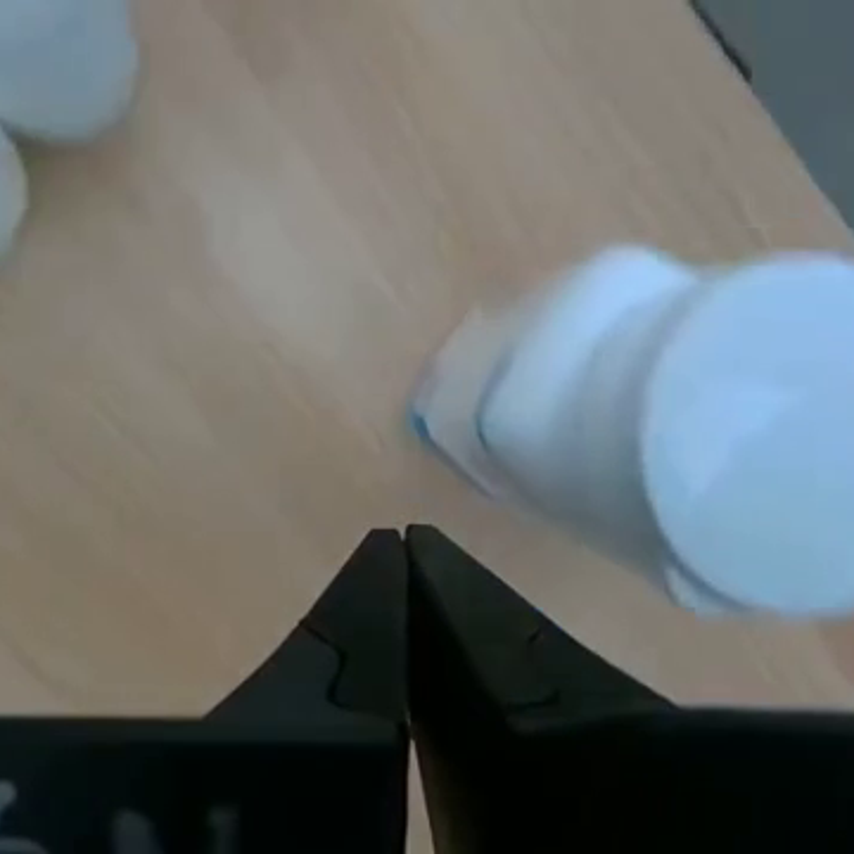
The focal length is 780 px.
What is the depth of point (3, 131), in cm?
14.0
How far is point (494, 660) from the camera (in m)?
0.07
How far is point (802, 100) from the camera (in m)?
0.97
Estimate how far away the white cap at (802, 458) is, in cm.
7.9
